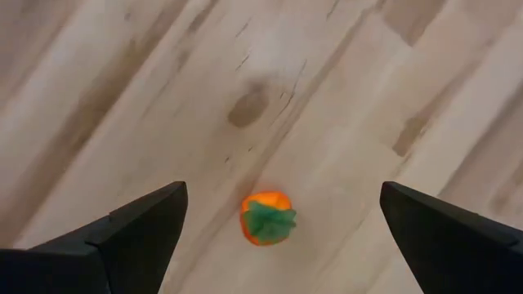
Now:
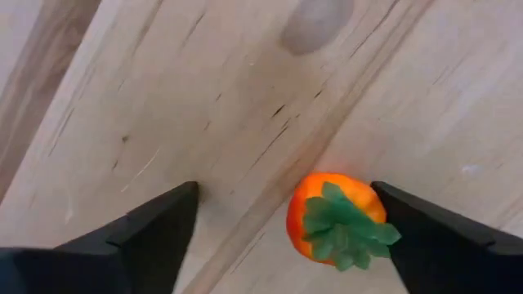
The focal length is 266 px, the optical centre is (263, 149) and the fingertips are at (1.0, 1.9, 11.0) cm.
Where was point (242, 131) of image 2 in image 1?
[207, 169]
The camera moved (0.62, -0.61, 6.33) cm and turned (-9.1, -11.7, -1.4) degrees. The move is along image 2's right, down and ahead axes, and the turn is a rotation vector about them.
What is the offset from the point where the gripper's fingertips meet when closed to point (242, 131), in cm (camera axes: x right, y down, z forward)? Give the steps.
In image 1: (207, 169)
Lens distortion: small
Without the rotation = (207, 169) rotated by (9.1, 11.7, 1.4) degrees = (262, 126)
Shift in x = 262 - 242 = 20 px
Pixels from centre = 262 - 263 = -1 px
Depth = (focal length * move right - pixels from centre * move ahead) / shift = (266 * 0.62 - (-1) * 6.33) / 20 = (164.92 - (-6.33)) / 20 = 171.25 / 20 = 8.6 cm
Right of the camera = (x - centre x) * depth / focal length = (242 - 263) * 8.6 / 266 = -0.7 cm
Down from the camera = (y - centre y) * depth / focal length = (131 - 149) * 8.6 / 266 = -0.6 cm
From the fingertips = (right, down, depth) - fingertips = (-0.7, -0.6, 8.6) - (1.0, 1.9, 11.0) = (-1.7, -2.5, -2.4) cm
Is that point where the fingertips would close? no
